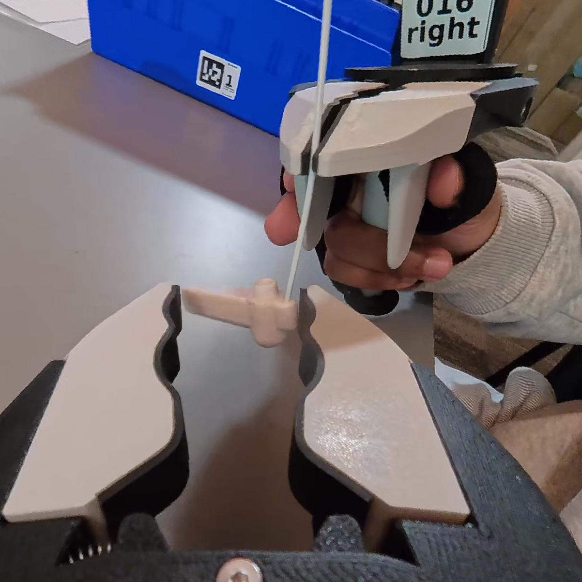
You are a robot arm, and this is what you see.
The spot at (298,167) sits 10.9 centimeters from the camera.
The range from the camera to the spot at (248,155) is 36.2 centimeters.
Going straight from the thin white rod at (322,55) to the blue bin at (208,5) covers 29.3 centimeters.
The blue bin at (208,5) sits 33.5 centimeters from the camera.
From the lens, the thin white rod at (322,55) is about 11.1 centimeters away.
